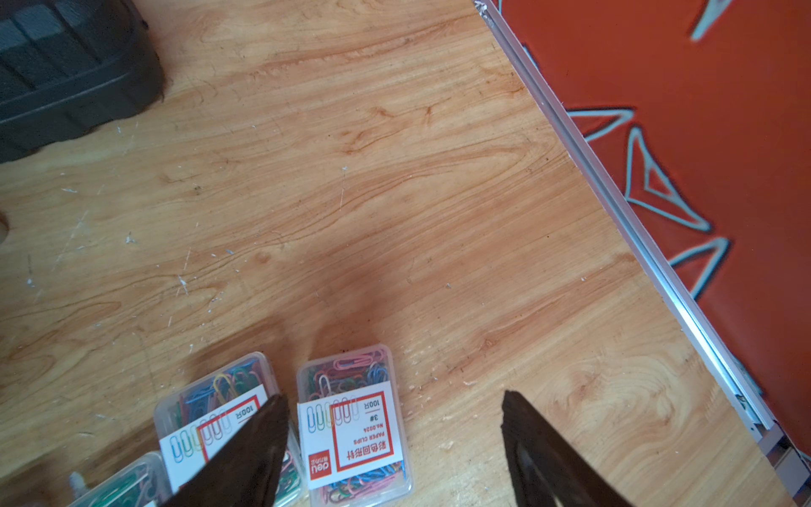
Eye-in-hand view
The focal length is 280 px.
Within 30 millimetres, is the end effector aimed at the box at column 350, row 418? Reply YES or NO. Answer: NO
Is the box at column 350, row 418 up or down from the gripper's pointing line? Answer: Down.
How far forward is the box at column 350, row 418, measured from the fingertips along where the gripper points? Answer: About 3.1 centimetres.
